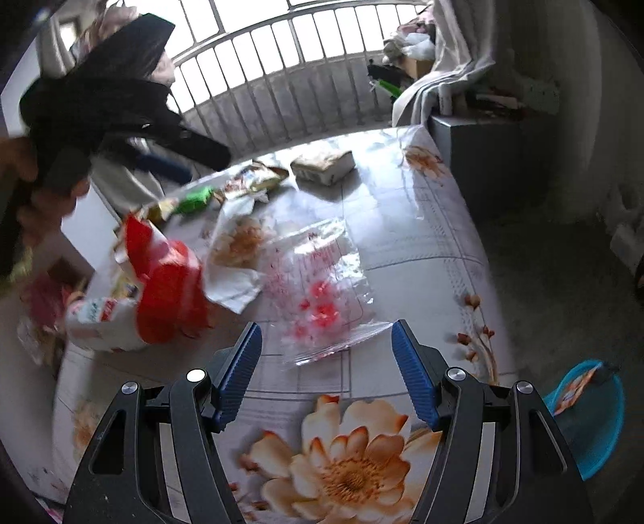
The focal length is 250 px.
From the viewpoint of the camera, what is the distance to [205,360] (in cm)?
17.7

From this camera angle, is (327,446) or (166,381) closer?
(327,446)

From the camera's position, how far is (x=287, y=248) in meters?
0.238

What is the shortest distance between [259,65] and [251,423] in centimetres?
196.3

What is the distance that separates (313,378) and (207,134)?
6.910ft

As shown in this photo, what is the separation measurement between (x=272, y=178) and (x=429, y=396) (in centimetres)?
31.3

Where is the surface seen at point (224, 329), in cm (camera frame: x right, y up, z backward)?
(-9.0, -5.4, -19.5)

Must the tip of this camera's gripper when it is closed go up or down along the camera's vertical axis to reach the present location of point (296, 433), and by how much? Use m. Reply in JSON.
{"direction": "down", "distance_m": 0.068}

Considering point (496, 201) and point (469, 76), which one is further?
point (496, 201)

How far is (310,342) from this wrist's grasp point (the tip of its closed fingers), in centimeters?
4.6

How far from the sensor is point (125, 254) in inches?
6.56

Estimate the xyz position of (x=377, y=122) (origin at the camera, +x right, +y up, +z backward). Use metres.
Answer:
(0.371, 1.096, -1.657)

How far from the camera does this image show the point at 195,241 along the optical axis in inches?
11.66

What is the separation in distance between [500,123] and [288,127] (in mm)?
1590

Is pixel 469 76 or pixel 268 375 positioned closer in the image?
pixel 268 375

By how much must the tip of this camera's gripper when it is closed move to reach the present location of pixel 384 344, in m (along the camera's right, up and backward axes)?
(0.035, -0.015, -0.025)

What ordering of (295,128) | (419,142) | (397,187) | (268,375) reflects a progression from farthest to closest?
(295,128) → (419,142) → (397,187) → (268,375)

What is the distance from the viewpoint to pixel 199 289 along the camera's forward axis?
0.646 ft

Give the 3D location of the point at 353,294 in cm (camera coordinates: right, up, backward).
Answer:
(1.9, -2.2, -18.5)

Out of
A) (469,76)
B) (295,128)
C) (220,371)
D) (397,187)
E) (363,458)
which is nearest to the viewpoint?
(220,371)

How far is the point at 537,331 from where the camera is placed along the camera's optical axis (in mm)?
497

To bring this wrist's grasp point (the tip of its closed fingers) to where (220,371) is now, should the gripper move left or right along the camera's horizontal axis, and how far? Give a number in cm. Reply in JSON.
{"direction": "left", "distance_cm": 4.0}

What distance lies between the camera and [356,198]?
0.856 ft

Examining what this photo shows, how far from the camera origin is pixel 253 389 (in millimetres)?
154

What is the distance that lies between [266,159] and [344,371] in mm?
384

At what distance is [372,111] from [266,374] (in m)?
1.978

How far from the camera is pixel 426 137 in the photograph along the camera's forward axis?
0.342 m
